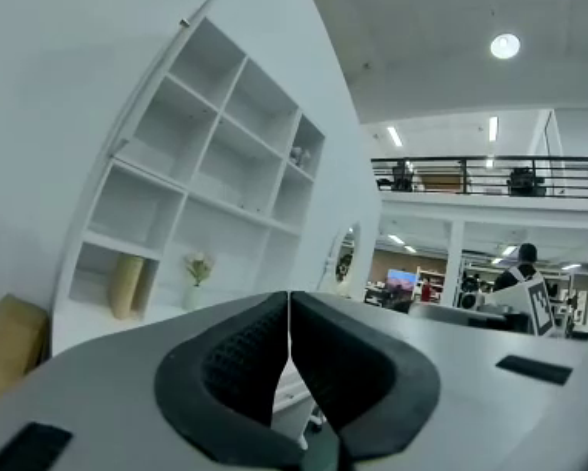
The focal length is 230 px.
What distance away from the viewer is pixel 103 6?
48.3 cm

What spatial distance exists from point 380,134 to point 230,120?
20.950 ft

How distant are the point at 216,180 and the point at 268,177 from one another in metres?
0.270

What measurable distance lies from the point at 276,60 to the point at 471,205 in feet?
14.030

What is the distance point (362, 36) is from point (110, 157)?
222.86 inches

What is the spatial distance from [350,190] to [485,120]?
18.155 feet

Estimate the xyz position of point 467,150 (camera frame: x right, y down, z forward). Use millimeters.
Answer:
(4986, -2189, 5449)

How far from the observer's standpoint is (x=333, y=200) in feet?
6.592

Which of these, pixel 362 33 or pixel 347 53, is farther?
pixel 347 53

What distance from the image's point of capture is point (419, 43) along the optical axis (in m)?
3.612

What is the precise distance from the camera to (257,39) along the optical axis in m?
1.092

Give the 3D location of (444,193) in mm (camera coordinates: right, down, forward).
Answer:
(2975, -721, 4115)

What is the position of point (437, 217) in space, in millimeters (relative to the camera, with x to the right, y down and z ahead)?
(2744, -240, 4078)

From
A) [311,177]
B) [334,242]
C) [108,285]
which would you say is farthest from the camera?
[334,242]

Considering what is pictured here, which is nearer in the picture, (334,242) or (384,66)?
(334,242)

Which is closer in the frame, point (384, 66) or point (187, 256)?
point (187, 256)

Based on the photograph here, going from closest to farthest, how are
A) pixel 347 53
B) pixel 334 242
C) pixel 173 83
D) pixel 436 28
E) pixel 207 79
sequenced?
pixel 173 83
pixel 207 79
pixel 334 242
pixel 436 28
pixel 347 53

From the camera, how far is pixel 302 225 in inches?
52.38

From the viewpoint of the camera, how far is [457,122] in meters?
4.880

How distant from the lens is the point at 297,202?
1.367 meters

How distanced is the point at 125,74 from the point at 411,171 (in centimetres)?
548.9

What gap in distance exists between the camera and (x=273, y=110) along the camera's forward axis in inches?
46.90

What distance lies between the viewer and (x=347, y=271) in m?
2.472
